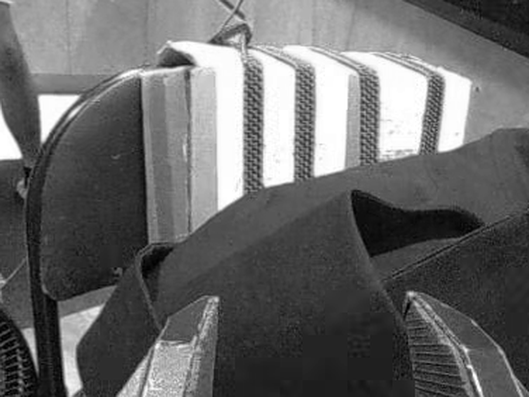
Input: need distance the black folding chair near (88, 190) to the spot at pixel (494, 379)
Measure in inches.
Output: 15.8 inches
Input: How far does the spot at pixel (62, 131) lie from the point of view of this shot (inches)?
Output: 17.3 inches
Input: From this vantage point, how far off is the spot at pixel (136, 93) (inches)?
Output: 18.0 inches
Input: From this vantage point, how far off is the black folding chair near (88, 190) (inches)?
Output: 17.5 inches
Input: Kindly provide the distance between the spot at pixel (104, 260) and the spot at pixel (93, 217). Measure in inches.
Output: 1.4 inches
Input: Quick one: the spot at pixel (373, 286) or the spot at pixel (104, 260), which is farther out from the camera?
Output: the spot at pixel (104, 260)
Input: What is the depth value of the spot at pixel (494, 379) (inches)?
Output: 3.2 inches
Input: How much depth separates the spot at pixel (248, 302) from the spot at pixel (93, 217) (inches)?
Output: 9.9 inches
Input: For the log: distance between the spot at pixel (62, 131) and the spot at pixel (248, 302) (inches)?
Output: 11.7 inches
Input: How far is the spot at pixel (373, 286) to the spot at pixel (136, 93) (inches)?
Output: 13.2 inches
